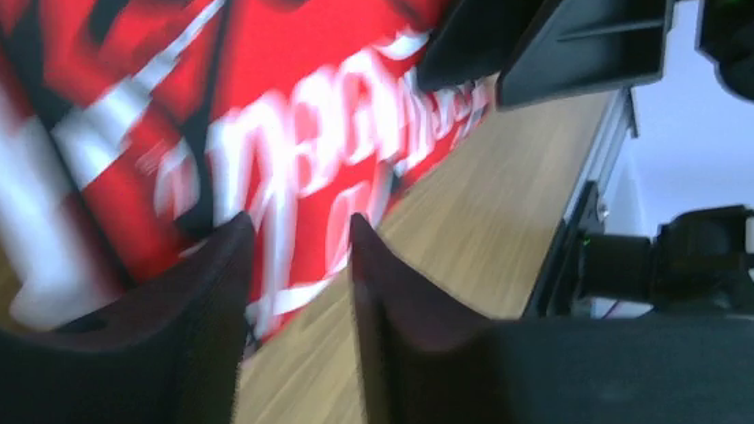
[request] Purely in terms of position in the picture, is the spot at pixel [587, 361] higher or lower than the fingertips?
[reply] Lower.
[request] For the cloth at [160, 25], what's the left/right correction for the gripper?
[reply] 38 millimetres to the left.
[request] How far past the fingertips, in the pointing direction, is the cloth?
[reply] 42 millimetres.
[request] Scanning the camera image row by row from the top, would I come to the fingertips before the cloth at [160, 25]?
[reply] No.
